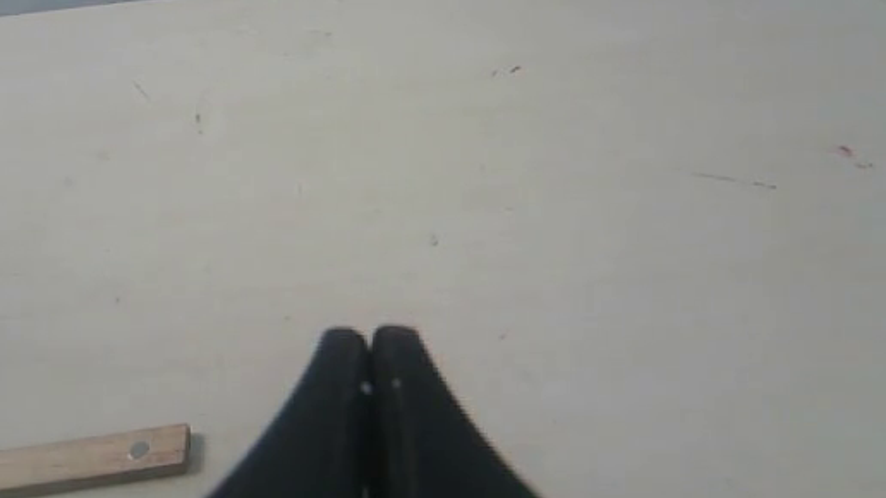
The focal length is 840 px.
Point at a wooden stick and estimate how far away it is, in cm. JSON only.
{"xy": [150, 452], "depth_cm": 32.4}
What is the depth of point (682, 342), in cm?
35.1
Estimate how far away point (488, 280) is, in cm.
38.9
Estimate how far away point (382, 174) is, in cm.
46.5
